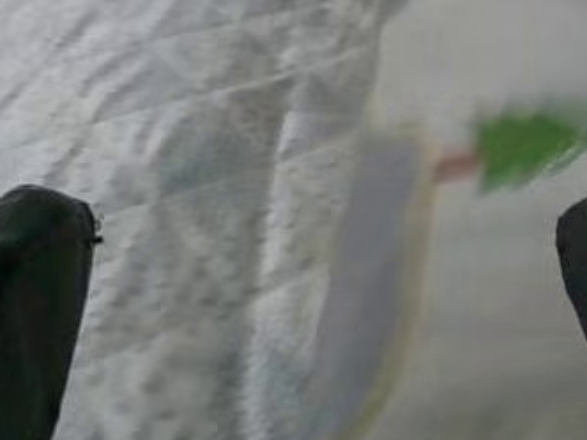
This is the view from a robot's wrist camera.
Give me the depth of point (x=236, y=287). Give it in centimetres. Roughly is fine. Looks like 41 centimetres.
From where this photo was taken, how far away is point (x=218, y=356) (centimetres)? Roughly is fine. Its depth is about 37 centimetres.
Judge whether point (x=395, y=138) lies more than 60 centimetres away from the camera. No.
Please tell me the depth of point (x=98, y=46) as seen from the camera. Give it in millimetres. It's roughly 615 millimetres from the lens.
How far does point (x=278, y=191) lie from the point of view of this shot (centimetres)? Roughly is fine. It's roughly 48 centimetres from the lens.
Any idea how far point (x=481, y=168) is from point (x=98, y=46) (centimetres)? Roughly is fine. About 44 centimetres.
